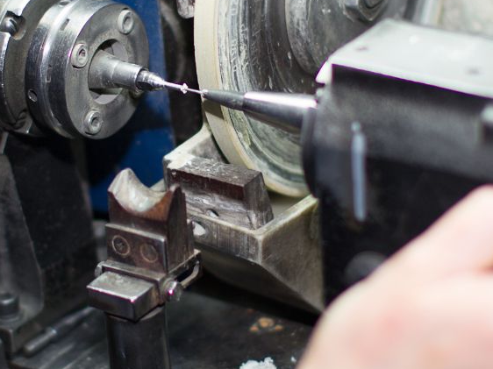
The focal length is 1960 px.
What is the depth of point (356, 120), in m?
1.128
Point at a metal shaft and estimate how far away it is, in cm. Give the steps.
Location: (267, 105)
Opposite edges: (203, 95), (316, 106)
Span in the image = √((316 - 203)² + (106 - 95)²) = 114 px
Physical span ≈ 7.0 cm
Depth = focal length × physical span / span in the image = 1960 × 7.0 / 114 = 120.4 cm
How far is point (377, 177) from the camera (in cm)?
112.9
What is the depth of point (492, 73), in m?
1.103
